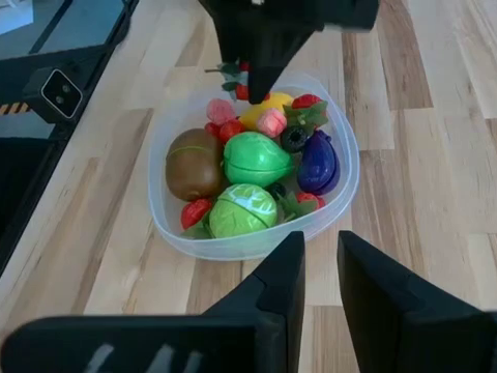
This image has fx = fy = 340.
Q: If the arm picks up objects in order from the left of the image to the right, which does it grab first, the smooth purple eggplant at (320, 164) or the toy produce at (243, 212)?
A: the toy produce
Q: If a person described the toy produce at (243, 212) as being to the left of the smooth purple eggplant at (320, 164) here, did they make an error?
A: no
